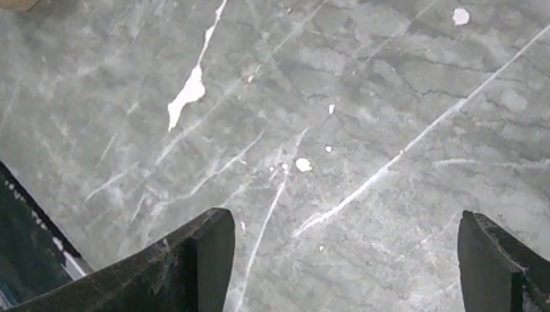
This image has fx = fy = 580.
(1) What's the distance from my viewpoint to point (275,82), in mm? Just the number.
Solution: 272
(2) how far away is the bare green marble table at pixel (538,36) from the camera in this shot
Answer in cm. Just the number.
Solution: 19.5
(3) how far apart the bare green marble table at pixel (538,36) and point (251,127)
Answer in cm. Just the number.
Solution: 13.9
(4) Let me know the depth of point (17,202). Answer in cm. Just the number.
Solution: 40.7
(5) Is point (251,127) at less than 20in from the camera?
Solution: yes
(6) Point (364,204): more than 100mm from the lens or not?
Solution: yes
